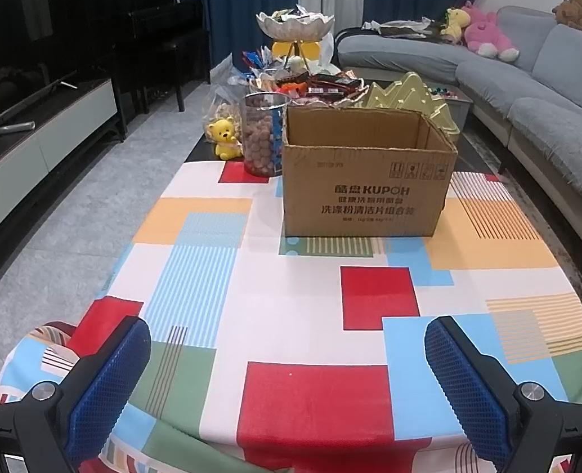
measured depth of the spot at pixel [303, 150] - 413 mm
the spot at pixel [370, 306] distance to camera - 413 mm
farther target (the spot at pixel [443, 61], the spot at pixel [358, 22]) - The spot at pixel [358, 22]
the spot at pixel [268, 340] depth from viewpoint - 378 mm
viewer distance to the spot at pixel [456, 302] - 412 mm
